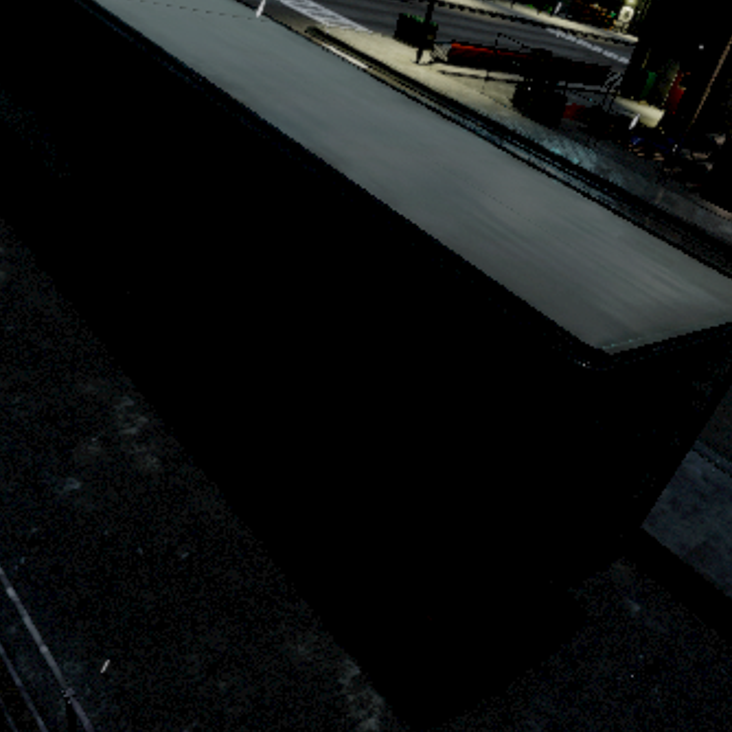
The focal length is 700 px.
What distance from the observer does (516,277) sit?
4793 millimetres

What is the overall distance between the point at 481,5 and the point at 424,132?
62.6 metres

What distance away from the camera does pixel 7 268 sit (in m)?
11.4

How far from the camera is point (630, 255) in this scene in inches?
228

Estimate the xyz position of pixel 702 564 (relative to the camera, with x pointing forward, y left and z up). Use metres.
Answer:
(8.17, -4.21, -2.48)

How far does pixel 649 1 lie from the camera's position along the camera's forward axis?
80590 mm

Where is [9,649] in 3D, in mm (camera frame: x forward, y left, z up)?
(5793, 2966, -2402)

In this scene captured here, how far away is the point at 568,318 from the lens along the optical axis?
14.5 ft

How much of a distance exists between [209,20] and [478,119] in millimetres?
19447

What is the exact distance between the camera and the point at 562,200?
6641 millimetres

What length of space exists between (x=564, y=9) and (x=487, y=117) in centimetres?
6823

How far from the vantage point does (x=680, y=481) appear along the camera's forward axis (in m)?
9.65

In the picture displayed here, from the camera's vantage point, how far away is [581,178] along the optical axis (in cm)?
2387

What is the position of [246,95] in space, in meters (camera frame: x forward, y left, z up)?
(6.93, 1.04, 2.37)

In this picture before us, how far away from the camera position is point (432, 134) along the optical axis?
24.5 ft
